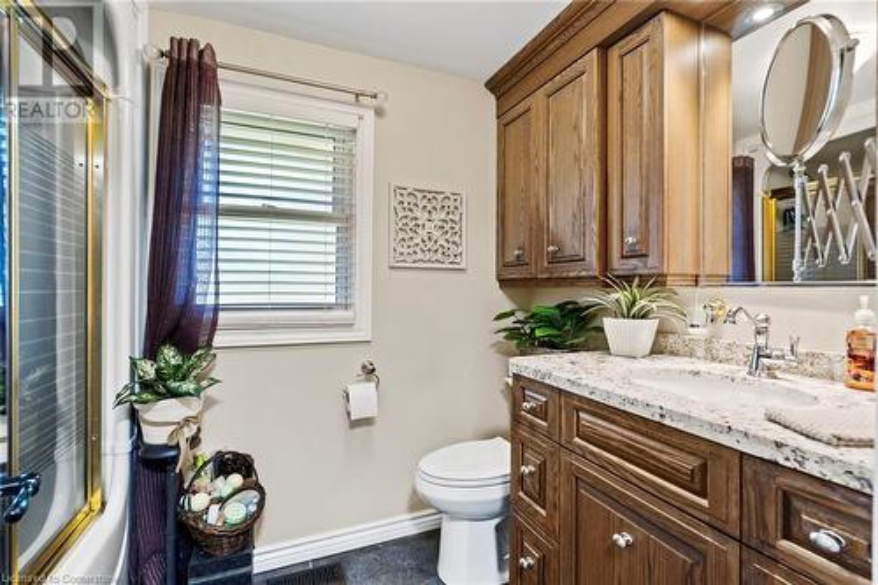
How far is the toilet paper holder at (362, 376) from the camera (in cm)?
210.4
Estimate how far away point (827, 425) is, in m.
0.75
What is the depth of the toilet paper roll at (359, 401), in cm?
200.4
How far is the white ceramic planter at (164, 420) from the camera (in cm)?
151.8
